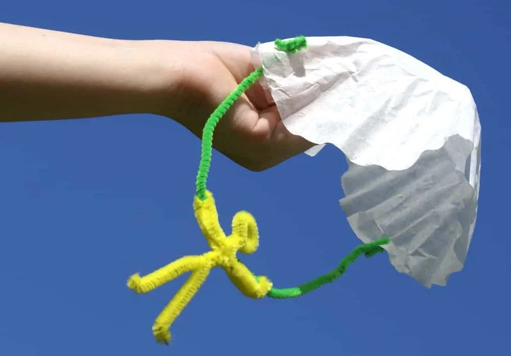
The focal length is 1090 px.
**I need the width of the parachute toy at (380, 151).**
181 millimetres

